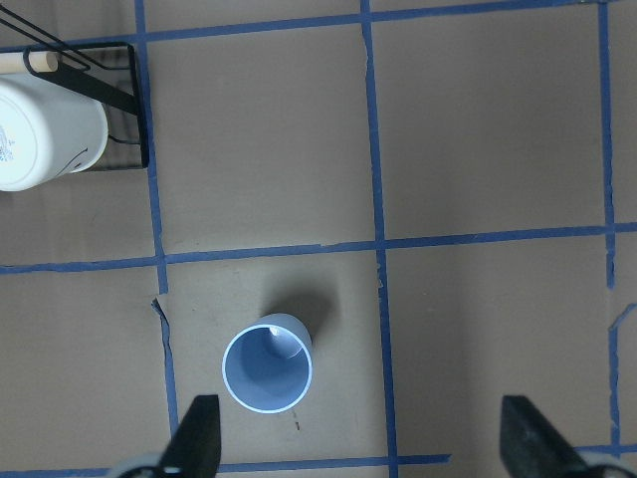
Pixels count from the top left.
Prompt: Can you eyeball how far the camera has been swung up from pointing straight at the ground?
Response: 4 degrees.

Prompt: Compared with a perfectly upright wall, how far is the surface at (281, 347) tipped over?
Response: 89 degrees.

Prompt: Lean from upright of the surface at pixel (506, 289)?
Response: 90 degrees.

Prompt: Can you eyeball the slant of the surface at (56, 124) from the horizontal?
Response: 85 degrees.

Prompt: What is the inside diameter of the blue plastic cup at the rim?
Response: 7.3 cm.

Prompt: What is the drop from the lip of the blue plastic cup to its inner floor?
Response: 10.4 cm.

